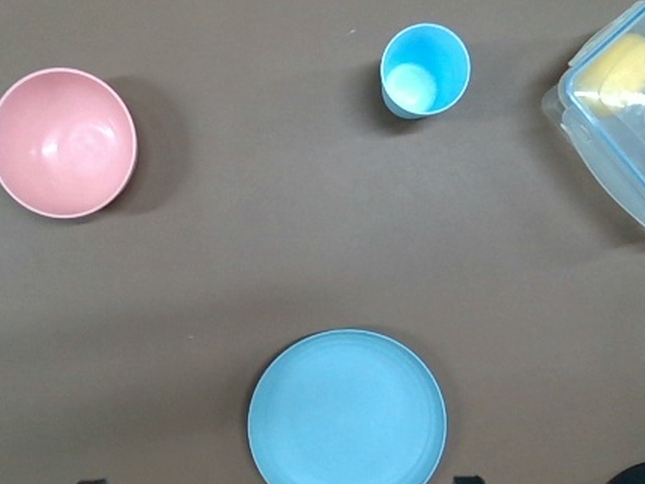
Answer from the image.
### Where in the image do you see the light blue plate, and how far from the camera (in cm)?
348,424, 59.1 cm

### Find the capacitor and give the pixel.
Not in view

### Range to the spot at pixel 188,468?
59.6 cm

